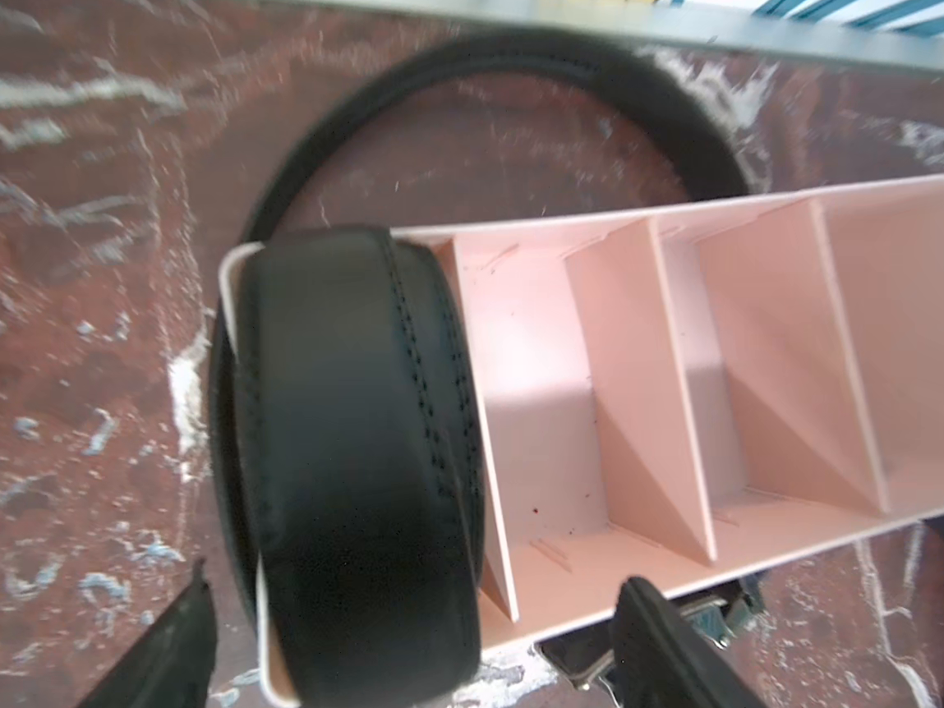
Seen from the camera, the pink tray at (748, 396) lies at a depth of 25.1 cm.
Measured against the claw, the pink tray lies right.
